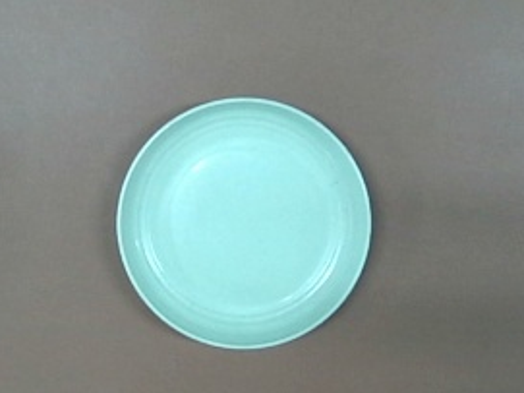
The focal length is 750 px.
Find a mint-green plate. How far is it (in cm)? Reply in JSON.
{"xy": [244, 206], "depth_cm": 60.6}
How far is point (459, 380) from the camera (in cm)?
62.4
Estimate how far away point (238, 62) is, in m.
0.595
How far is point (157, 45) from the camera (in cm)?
59.5
